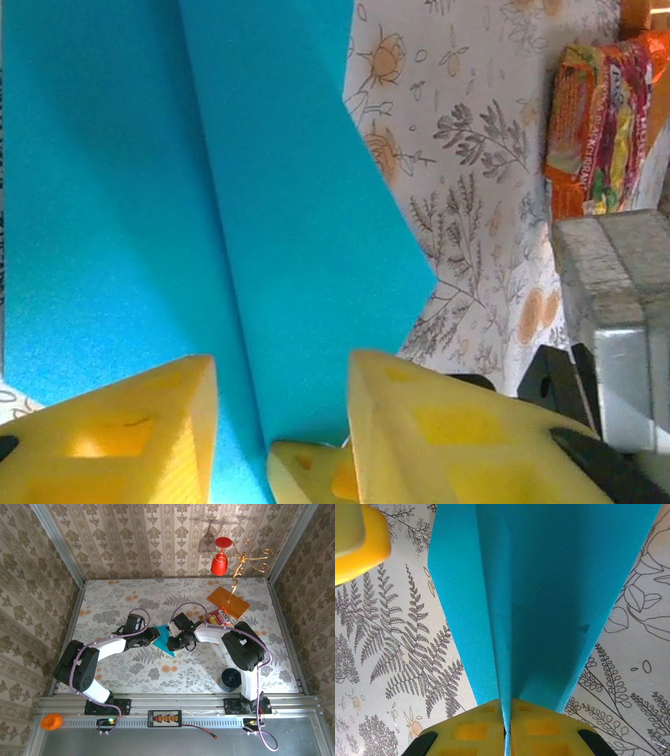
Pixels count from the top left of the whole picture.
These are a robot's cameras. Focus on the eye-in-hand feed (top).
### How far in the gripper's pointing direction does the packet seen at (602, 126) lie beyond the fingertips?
In the gripper's forward direction, the gap from the tips to the packet seen at (602, 126) measures 0.202 meters.

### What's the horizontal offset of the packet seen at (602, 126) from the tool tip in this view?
Relative to the jaws, the side-to-side position of the packet seen at (602, 126) is 0.182 meters right.

